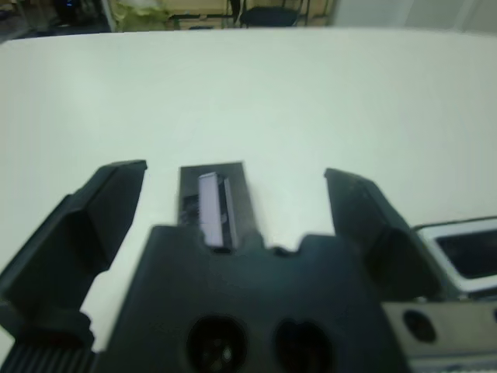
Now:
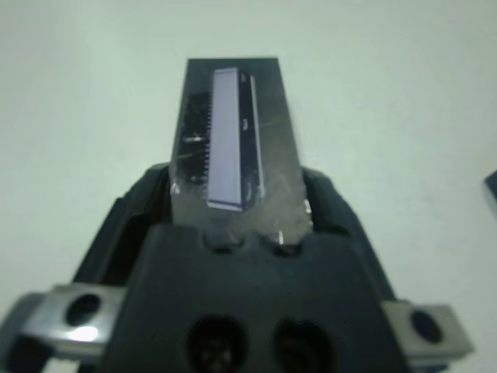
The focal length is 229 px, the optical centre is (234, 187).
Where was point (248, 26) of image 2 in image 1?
[222, 128]
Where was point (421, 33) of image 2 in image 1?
[349, 125]
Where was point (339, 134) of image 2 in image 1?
[291, 214]
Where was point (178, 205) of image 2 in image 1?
hidden
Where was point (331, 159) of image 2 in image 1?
[286, 234]
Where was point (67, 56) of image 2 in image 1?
[81, 157]
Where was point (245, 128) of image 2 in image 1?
[224, 221]
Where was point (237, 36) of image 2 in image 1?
[214, 136]
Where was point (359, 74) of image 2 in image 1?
[304, 164]
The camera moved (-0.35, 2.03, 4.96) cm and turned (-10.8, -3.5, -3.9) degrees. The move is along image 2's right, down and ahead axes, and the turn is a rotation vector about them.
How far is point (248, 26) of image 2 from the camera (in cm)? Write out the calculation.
Same point in image 1: (222, 128)
Lens distortion: small
With the camera's turn undone = (222, 128) rotated by (10.8, 3.5, 3.9) degrees = (242, 79)
Parallax in y = 79 - 26 = 53 px
Pixels from centre = 79 - 187 = -108 px
Depth = (focal length * move down - pixels from centre * move ahead) / parallax = (229 * 2.03 - (-108) * 4.96) / 53 = (464.87 - (-535.68)) / 53 = 1000.55 / 53 = 18.9 cm
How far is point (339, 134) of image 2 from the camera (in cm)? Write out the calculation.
Same point in image 1: (291, 214)
Lens distortion: small
With the camera's turn undone = (291, 214) rotated by (10.8, 3.5, 3.9) degrees = (305, 175)
Parallax in y = 175 - 134 = 41 px
Pixels from centre = 175 - 187 = -12 px
Depth = (focal length * move down - pixels from centre * move ahead) / parallax = (229 * 2.03 - (-12) * 4.96) / 41 = (464.87 - (-59.52)) / 41 = 524.39 / 41 = 12.8 cm
